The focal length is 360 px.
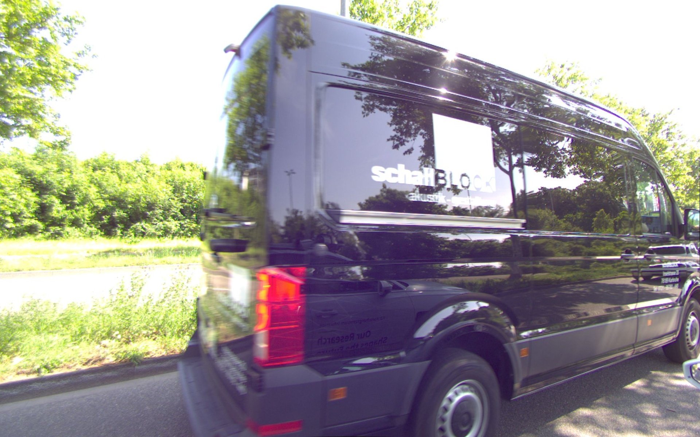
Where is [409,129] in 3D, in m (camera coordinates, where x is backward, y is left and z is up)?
(-1.92, -0.30, 0.47)

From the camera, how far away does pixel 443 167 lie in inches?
81.2

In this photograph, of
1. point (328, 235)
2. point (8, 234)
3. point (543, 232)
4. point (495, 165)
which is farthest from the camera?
point (495, 165)

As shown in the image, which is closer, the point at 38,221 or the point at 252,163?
the point at 38,221

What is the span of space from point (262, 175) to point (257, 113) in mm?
264

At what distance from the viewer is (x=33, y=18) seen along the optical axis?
113cm

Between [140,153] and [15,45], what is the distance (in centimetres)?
46

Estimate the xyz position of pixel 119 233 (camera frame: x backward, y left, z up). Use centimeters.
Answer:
(-126, 81, -4)

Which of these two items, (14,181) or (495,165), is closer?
(14,181)

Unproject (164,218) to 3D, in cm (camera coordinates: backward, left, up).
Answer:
(-139, 72, 1)

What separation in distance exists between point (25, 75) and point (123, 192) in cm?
45

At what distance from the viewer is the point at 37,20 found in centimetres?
115

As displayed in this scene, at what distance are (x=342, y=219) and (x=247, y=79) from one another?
0.72 metres

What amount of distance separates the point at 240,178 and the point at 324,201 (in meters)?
0.39

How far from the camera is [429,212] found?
1997 millimetres

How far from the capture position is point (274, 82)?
1611mm

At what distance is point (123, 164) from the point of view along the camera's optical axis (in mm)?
1282

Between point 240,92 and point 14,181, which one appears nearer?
point 14,181

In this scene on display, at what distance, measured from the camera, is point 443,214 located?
2.07 meters

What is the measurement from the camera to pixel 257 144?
1544 mm

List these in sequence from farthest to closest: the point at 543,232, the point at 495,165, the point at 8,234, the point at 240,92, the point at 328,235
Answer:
1. the point at 495,165
2. the point at 543,232
3. the point at 328,235
4. the point at 240,92
5. the point at 8,234

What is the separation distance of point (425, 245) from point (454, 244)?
35 centimetres

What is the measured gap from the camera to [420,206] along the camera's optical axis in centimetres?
190
